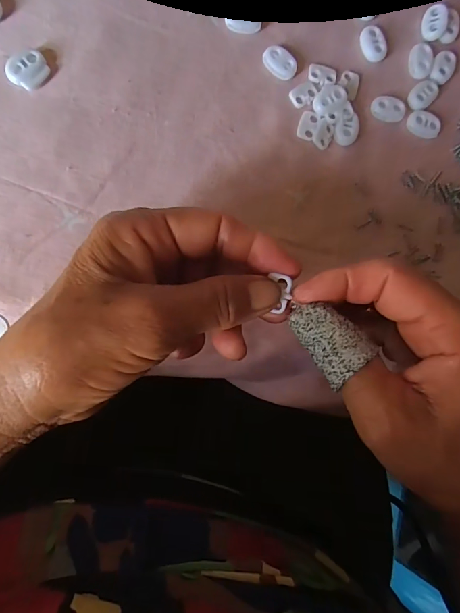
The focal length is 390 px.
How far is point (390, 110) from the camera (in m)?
0.245
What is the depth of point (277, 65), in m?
0.233
